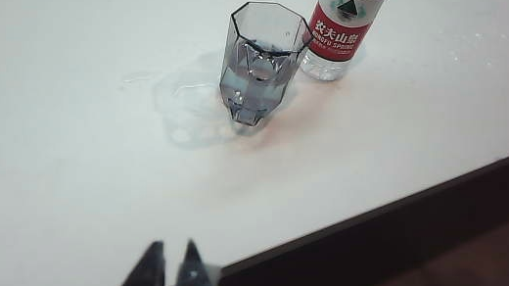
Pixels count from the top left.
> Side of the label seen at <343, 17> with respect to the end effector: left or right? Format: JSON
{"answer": "right"}
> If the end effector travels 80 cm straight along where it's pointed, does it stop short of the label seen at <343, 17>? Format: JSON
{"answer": false}
